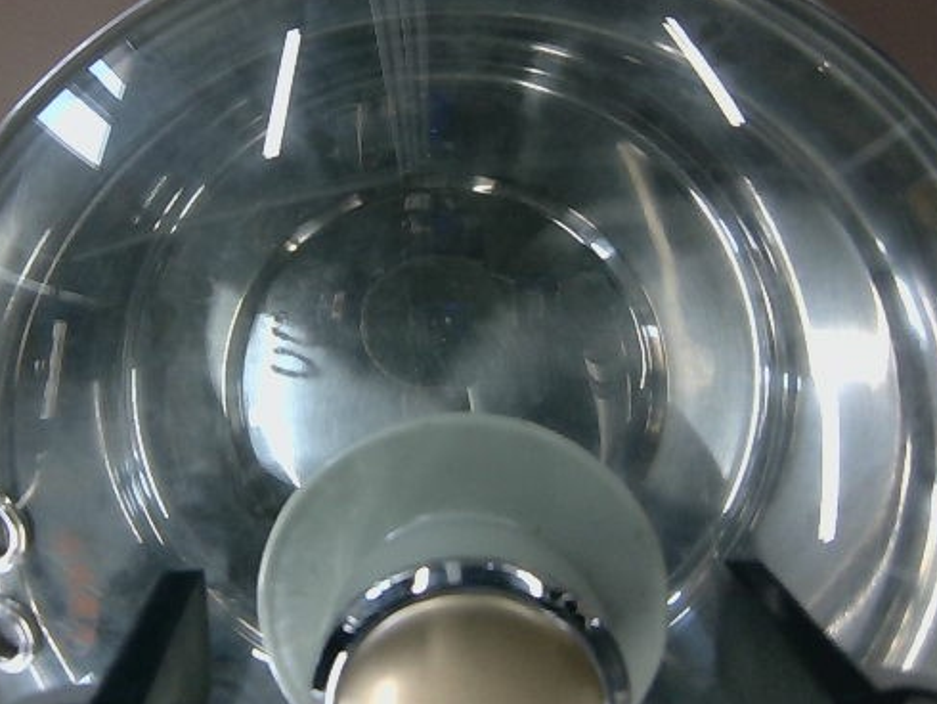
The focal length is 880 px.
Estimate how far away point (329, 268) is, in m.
0.263
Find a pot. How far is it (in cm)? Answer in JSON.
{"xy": [419, 182], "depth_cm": 25.5}
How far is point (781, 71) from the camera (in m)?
0.175
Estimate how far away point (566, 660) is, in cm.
11.8
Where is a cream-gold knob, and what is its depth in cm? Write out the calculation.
Location: (454, 657)
Endpoints: (348, 657), (591, 657)
Size in the image = 591 − 348 = 243 px
Physical size ≈ 3.3 cm
Depth = focal length × physical size ÷ size in the image = 880 × 3.3 ÷ 243 = 12.0 cm
